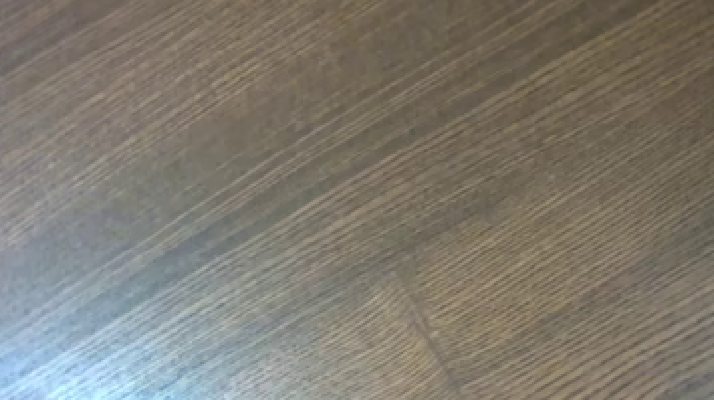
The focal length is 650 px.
is the spot at (647, 276) more distant from the lens than the spot at (336, 4)
No
is the spot at (693, 183) more distant from the lens than the spot at (183, 270)
No
dist the spot at (693, 183) to the spot at (290, 323)?
18.0 centimeters
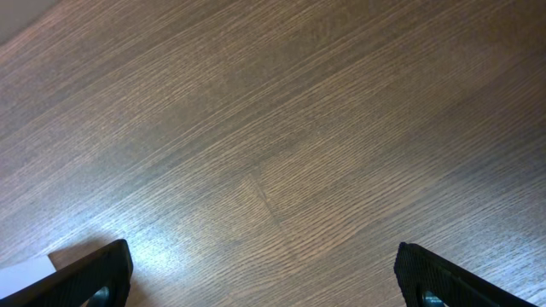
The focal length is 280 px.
dist the spot at (305, 218) to the spot at (513, 217)?
18.5 centimeters
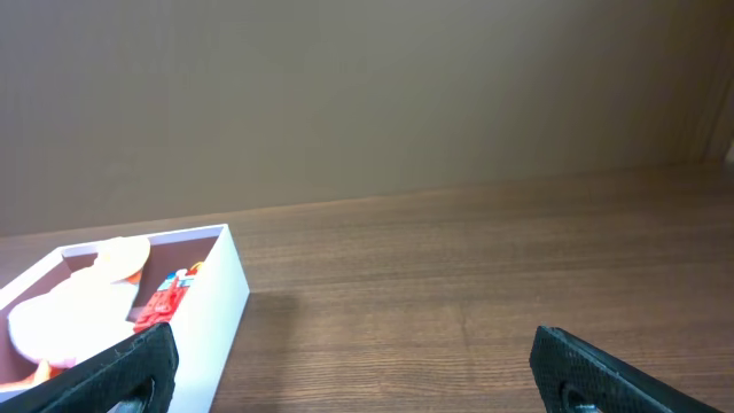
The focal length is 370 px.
dist the spot at (559, 51) to the spot at (520, 16)?
7.9 centimeters
